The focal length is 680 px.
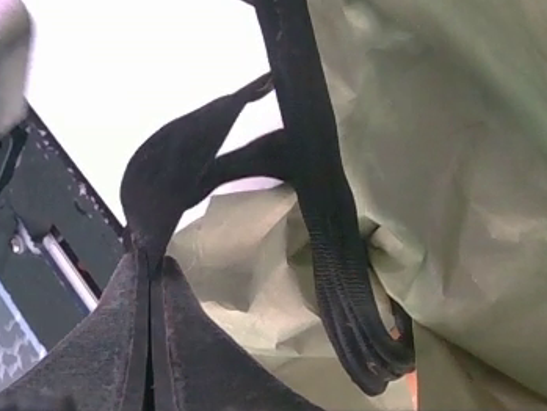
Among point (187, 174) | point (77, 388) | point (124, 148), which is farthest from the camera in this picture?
point (124, 148)

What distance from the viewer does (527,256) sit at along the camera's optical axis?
0.183m

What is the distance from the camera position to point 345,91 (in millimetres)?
194

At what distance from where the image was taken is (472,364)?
7.65 inches

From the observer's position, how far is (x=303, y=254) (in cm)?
20.7

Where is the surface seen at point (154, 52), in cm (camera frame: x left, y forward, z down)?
(5.4, 30.1, -6.9)

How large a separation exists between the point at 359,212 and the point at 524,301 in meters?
0.047

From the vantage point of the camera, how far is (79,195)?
14.02 inches

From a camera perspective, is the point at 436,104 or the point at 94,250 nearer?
the point at 436,104

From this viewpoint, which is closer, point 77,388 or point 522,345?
point 77,388

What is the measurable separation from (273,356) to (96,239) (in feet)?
0.578

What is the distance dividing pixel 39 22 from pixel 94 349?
11.74 inches

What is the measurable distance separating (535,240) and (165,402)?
135 mm

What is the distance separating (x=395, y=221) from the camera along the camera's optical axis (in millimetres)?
195

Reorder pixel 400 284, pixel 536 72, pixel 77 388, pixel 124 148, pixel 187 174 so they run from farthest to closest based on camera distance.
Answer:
pixel 124 148 → pixel 400 284 → pixel 536 72 → pixel 187 174 → pixel 77 388

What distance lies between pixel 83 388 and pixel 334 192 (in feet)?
0.410

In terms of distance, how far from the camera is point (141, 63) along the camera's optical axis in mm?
308

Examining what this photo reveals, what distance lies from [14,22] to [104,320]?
0.054 meters

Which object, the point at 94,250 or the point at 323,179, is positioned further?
the point at 94,250

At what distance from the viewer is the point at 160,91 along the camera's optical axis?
0.305 m

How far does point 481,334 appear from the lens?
0.617 ft

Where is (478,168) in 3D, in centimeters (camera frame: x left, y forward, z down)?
(-5.2, 18.8, -1.0)

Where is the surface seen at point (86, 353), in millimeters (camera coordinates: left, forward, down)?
(25, 87, 20)
